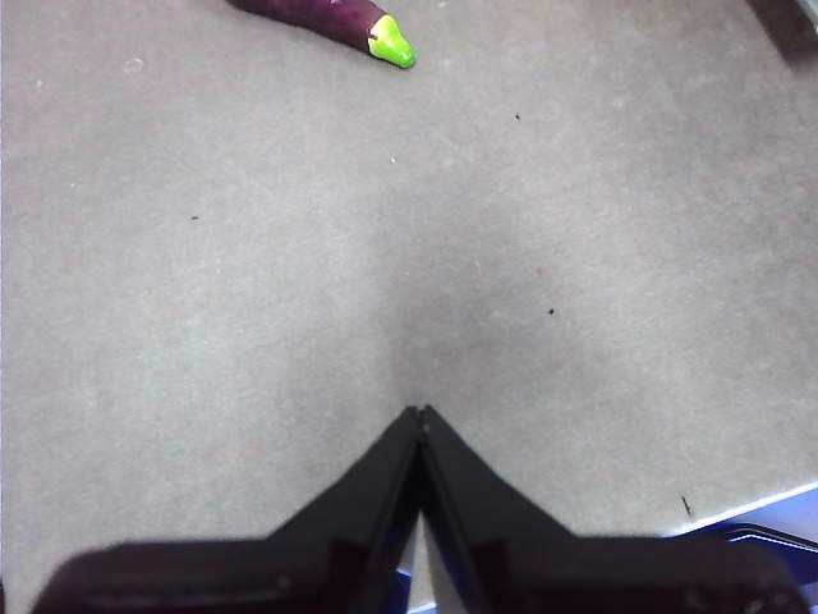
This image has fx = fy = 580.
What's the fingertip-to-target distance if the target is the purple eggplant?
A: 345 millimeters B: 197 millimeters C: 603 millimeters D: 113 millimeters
A
